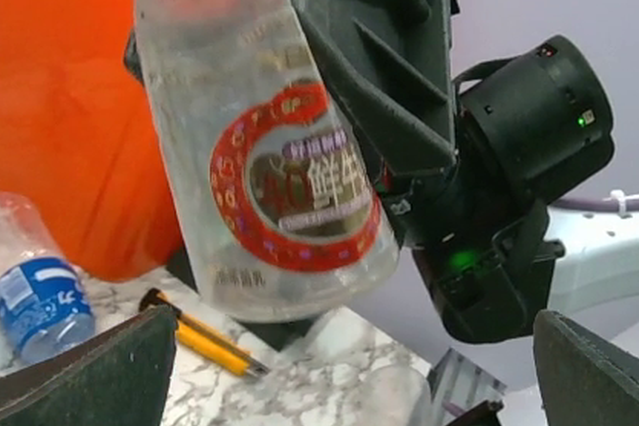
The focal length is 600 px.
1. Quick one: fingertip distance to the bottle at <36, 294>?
41.2 cm.
